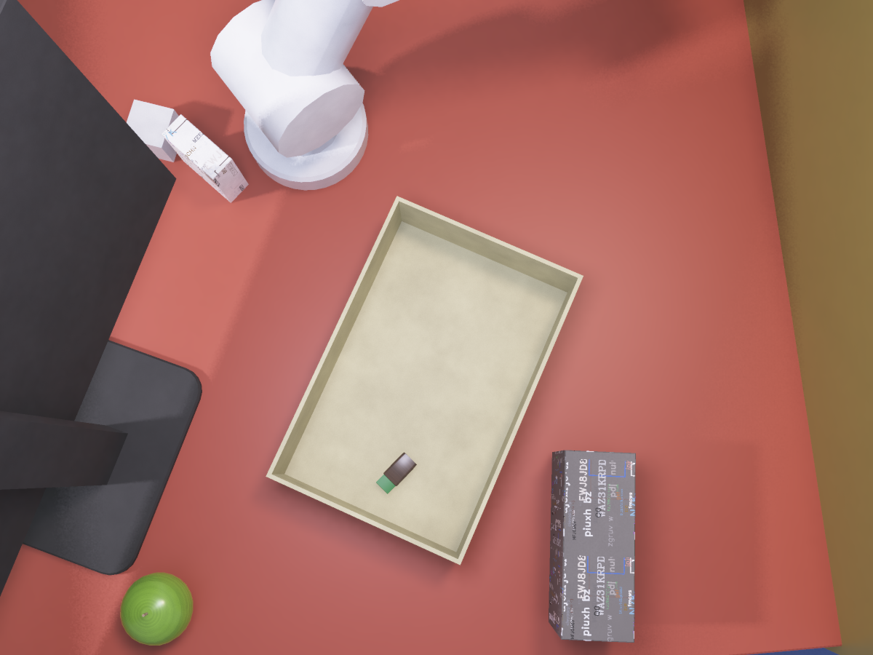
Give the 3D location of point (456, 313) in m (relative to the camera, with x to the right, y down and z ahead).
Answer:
(0.021, -0.015, 0.934)

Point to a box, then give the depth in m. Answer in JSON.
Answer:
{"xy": [592, 546], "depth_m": 0.806}

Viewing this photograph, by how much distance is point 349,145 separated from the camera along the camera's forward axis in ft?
3.052

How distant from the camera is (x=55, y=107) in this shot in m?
0.622

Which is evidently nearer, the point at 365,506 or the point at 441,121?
the point at 365,506

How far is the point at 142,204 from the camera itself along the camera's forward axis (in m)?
0.815

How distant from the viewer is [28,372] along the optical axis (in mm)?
715

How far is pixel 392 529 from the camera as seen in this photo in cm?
82.8

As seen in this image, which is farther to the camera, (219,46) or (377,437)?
(377,437)

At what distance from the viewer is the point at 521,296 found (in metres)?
0.937

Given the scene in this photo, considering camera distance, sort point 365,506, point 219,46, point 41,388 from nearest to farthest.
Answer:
point 41,388 → point 219,46 → point 365,506

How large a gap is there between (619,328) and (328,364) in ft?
1.006

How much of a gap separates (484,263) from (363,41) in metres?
0.285

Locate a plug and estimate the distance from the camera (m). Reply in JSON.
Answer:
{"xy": [396, 473], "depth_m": 0.900}

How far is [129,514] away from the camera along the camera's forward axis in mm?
894

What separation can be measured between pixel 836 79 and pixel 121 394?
2.466 feet

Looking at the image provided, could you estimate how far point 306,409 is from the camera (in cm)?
87.2

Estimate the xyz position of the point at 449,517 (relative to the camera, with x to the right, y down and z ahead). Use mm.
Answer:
(13, 193, 901)

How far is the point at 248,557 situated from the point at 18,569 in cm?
23.2
